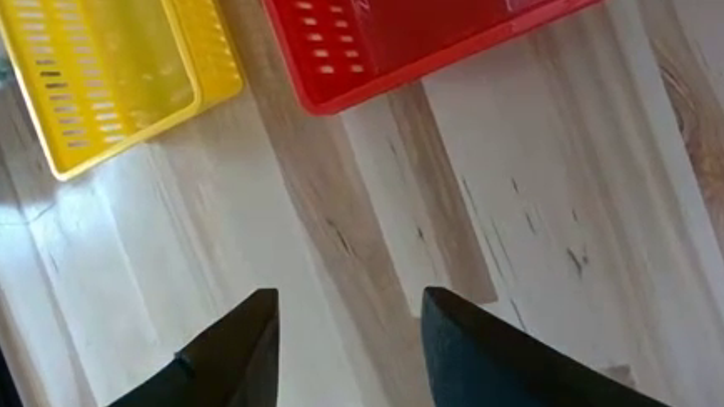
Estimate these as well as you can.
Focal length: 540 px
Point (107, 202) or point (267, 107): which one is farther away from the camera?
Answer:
Point (107, 202) lies farther out.
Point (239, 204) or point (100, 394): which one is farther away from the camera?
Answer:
Point (100, 394) lies farther out.
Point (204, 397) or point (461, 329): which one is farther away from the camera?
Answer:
Point (461, 329) lies farther out.
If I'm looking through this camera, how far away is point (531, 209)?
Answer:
Estimated at 9.8 inches.
